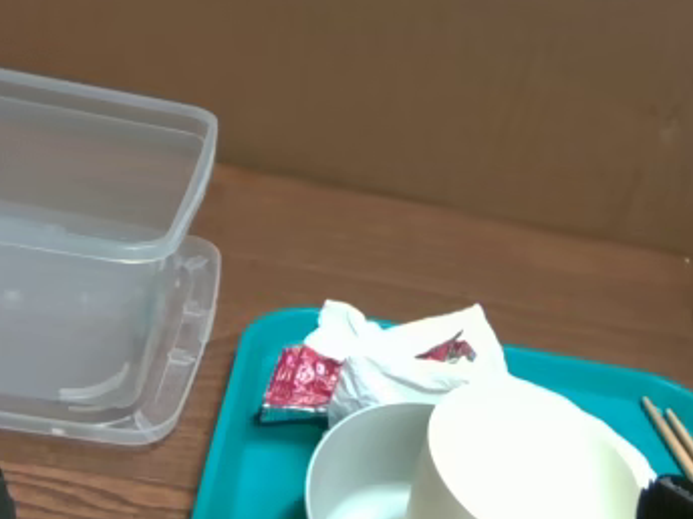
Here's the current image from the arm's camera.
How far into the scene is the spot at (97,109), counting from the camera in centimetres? It's 40.1 cm away.
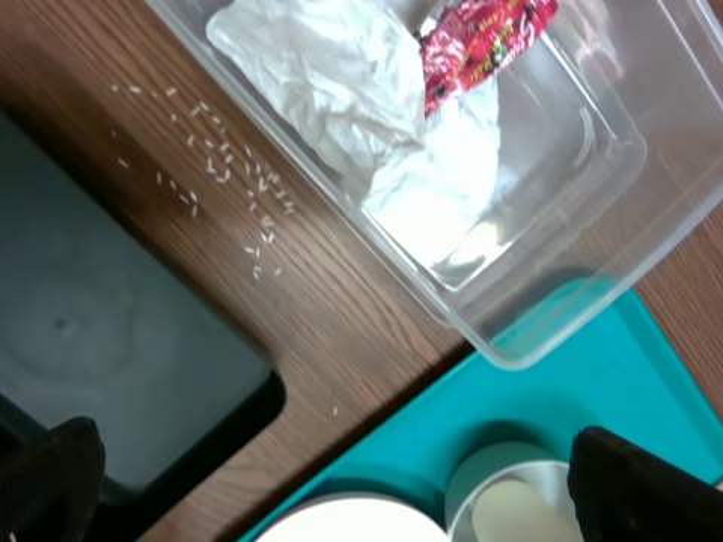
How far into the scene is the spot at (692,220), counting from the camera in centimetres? It's 25.7 cm away.
